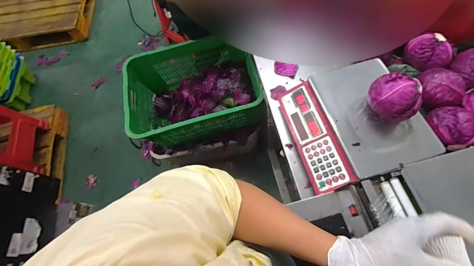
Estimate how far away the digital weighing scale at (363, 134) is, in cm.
63.8
